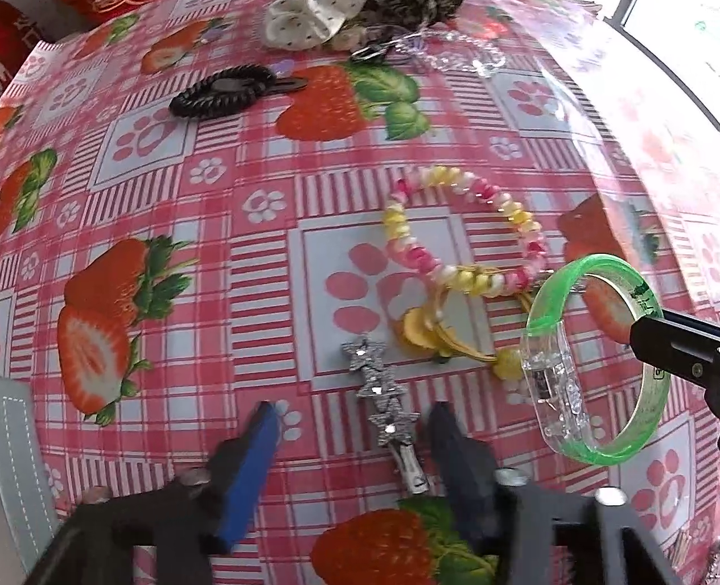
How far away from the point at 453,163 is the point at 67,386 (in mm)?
222

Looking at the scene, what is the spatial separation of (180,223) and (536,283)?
0.538 feet

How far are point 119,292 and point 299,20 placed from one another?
0.664 ft

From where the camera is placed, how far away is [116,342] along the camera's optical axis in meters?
0.13

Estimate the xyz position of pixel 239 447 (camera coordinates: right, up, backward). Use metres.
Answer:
(-0.032, -0.041, -0.083)

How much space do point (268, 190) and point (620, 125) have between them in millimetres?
260

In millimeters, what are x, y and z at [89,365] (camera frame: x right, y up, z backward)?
(-127, -31, -126)

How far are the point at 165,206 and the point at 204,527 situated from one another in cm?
15.0

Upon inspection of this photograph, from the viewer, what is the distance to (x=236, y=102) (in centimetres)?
17.2

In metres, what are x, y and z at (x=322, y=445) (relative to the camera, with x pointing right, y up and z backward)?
(-0.014, -0.056, -0.119)

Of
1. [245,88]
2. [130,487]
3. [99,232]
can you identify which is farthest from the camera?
[245,88]

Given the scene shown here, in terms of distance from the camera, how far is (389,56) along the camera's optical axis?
0.654 feet

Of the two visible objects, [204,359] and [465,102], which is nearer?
[204,359]

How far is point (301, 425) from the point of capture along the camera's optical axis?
0.399 ft

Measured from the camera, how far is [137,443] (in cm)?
11.5

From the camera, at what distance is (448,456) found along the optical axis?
89 mm

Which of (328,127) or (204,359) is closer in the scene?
(204,359)

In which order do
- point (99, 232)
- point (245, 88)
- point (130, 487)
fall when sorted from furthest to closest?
point (245, 88), point (99, 232), point (130, 487)

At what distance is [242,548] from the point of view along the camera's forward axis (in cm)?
10.3

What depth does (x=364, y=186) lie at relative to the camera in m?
0.16

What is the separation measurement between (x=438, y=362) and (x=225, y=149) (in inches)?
5.89

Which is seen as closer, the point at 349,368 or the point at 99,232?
the point at 349,368

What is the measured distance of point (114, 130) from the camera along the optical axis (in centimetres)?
17.9
